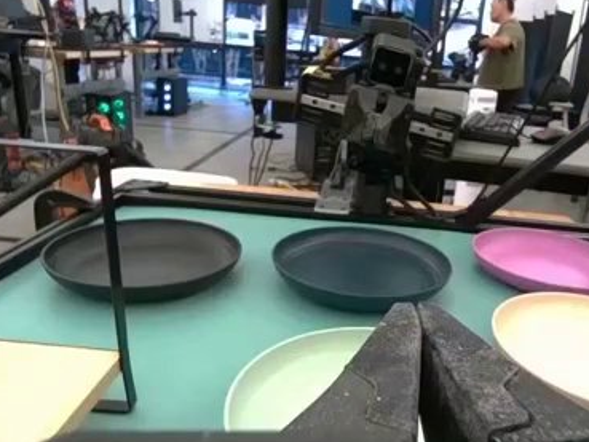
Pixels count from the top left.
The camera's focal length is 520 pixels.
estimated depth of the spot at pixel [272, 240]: 685 mm
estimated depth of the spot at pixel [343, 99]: 585 mm
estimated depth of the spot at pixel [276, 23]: 1090 mm
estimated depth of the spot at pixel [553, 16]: 3881 mm
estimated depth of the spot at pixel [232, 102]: 5196 mm
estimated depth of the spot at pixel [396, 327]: 90 mm
